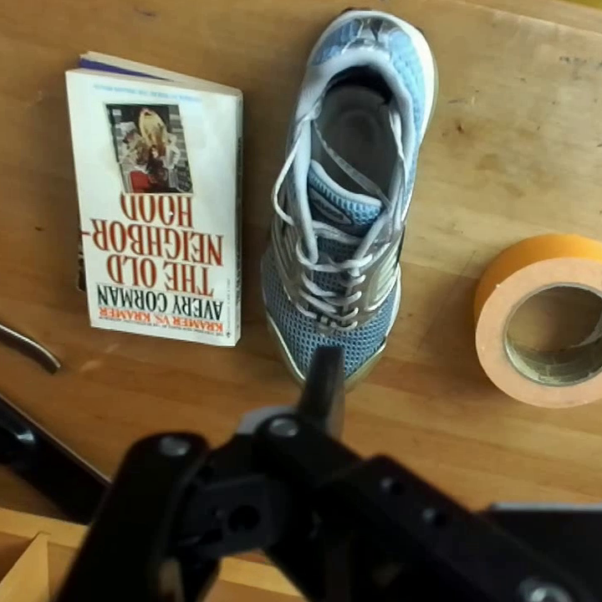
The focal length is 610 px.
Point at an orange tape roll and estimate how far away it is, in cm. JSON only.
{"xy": [565, 377], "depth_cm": 44.3}
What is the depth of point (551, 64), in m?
0.39
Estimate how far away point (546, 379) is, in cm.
44.3
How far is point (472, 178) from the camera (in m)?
0.43
